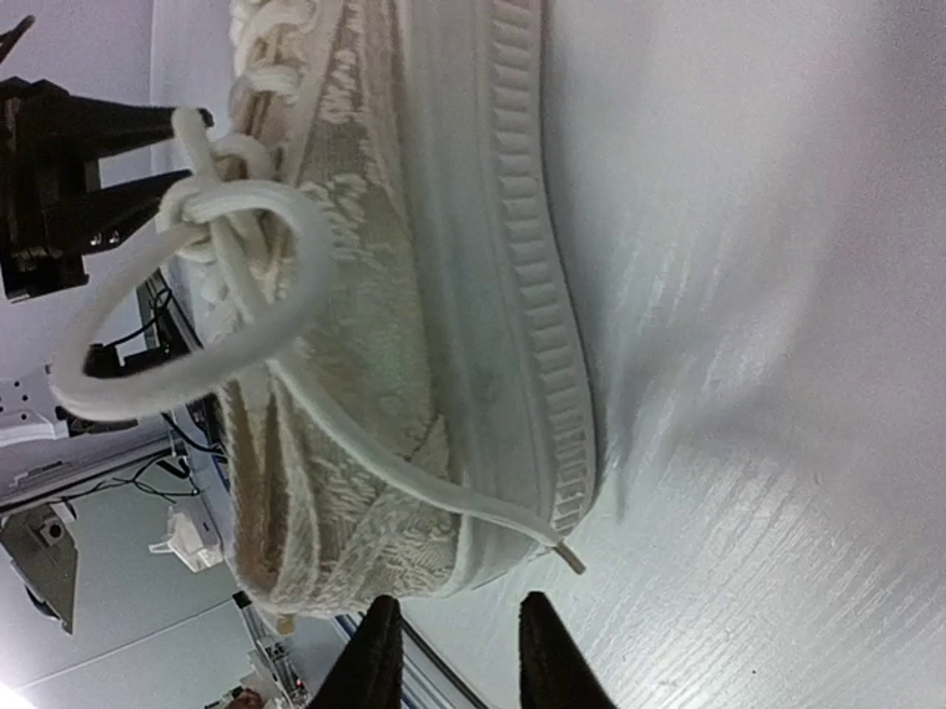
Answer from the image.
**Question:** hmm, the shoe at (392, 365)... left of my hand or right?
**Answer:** left

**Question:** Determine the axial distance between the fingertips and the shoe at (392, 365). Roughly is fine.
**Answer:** Close to 2 cm.

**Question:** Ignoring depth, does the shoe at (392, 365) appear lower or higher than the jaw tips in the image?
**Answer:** In the image, the shoe at (392, 365) appears higher than the jaw tips.

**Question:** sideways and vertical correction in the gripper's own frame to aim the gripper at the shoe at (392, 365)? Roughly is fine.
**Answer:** Move 1 cm to the left and 4 cm up.

